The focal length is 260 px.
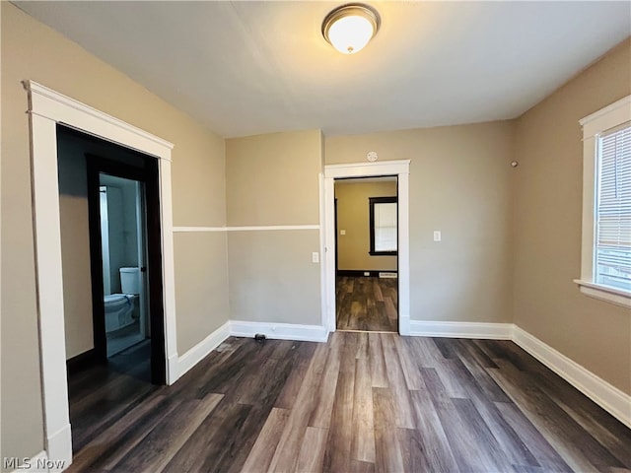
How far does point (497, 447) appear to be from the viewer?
159cm

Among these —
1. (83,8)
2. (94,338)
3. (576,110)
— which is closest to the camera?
(83,8)

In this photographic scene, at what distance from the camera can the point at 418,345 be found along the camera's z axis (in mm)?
3051

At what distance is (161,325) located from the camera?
7.73 ft

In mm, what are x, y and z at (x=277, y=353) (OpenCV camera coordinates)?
(-421, 1296, 2926)

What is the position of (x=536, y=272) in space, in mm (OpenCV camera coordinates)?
(2268, 369, 2703)

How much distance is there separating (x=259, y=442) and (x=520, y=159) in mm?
3653

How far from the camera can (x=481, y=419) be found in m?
1.84

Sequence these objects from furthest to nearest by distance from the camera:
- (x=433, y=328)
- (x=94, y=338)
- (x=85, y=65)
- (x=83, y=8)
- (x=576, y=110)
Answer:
(x=433, y=328)
(x=94, y=338)
(x=576, y=110)
(x=85, y=65)
(x=83, y=8)

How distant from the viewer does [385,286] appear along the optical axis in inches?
240

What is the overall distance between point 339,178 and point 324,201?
1.33 feet

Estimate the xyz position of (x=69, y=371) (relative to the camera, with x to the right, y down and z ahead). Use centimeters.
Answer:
(-236, 130, 253)

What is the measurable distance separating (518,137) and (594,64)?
1.05m

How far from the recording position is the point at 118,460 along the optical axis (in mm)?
1549

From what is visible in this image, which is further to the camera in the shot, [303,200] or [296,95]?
[303,200]

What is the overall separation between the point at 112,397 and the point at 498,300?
4.00 meters

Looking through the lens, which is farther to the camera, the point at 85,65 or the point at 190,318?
the point at 190,318

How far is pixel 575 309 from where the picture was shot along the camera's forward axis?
221cm

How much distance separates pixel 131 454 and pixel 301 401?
3.65 ft

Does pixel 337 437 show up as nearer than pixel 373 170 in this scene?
Yes

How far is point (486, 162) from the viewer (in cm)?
312

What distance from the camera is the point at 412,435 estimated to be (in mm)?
1713

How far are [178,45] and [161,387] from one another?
266 cm
